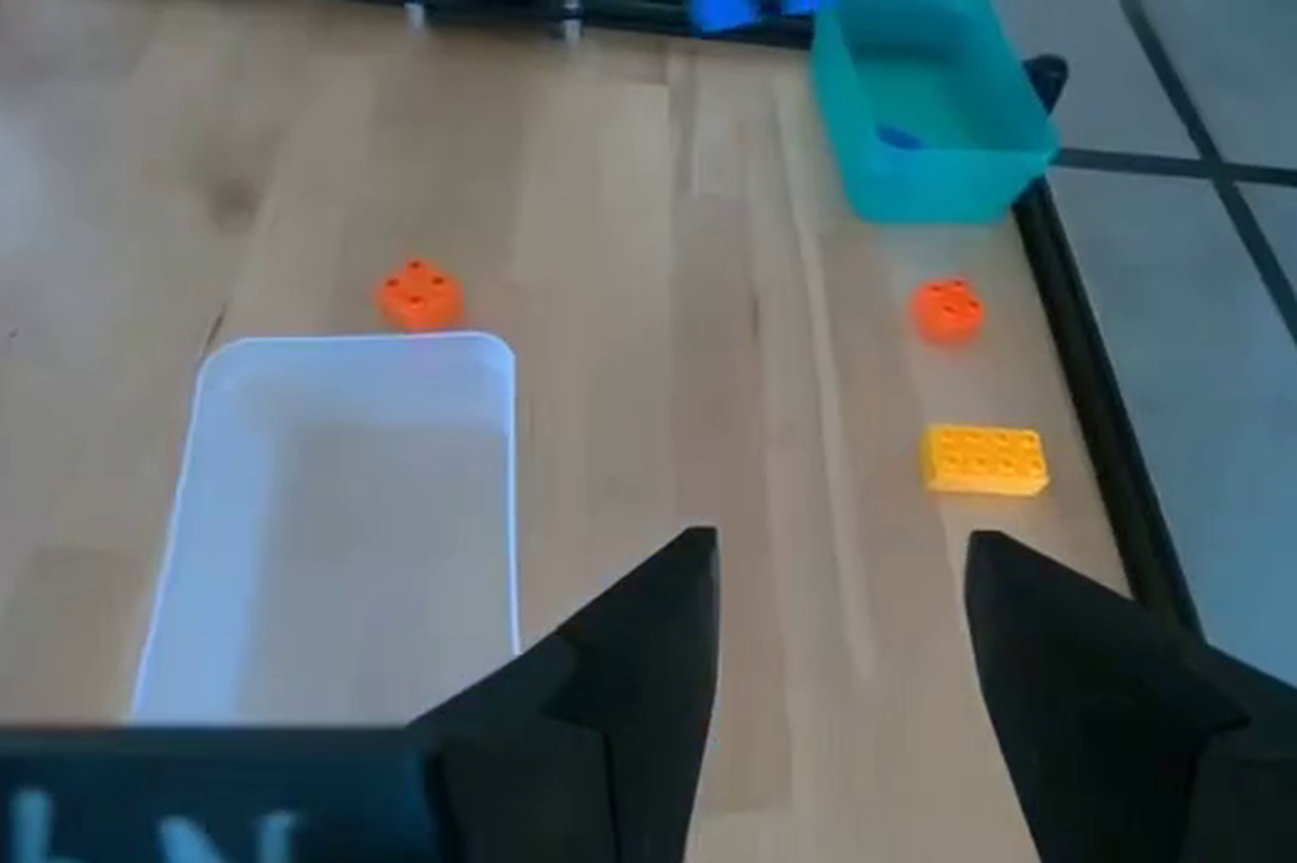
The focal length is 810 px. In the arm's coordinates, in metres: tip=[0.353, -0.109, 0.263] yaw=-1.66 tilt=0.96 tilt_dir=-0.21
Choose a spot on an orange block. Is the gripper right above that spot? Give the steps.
Orange block: pixel (417, 293)
Spot straight below the gripper: (674, 850)
Offset right in the picture: about -0.156 m
Offset up in the picture: about 0.259 m
Picture right, in the arm's axes = (cos(yaw), sin(yaw)) = (cos(-1.66), sin(-1.66)) = (-0.089, -0.996)
Picture up, in the arm's axes = (-sin(yaw), cos(yaw)) = (0.996, -0.089)
Move = offset right * picture right + offset up * picture up = -0.156 * (-0.089, -0.996) + 0.259 * (0.996, -0.089) = (0.272, 0.132) m
Goal = tip + move = (0.353, -0.109) + (0.272, 0.132) = (0.625, 0.023) m
Distance to move = sqrt(0.272^2 + 0.132^2) = 0.302 m
Lined up (within 0.02 m)? 0.302 >= 0.02, so no
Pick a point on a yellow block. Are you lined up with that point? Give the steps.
Yellow block: pixel (978, 460)
Spot straight below the gripper: (674, 850)
Offset right in the picture: about 0.149 m
Offset up in the picture: about 0.192 m
Picture right, in the arm's axes = (cos(yaw), sin(yaw)) = (cos(-1.66), sin(-1.66)) = (-0.089, -0.996)
Picture up, in the arm's axes = (-sin(yaw), cos(yaw)) = (0.996, -0.089)
Move = offset right * picture right + offset up * picture up = 0.149 * (-0.089, -0.996) + 0.192 * (0.996, -0.089) = (0.178, -0.165) m
Goal = tip + move = (0.353, -0.109) + (0.178, -0.165) = (0.531, -0.274) m
Distance to move = sqrt(0.178^2 + (-0.165)^2) = 0.243 m
Lined up (within 0.02 m)? 0.243 >= 0.02, so no
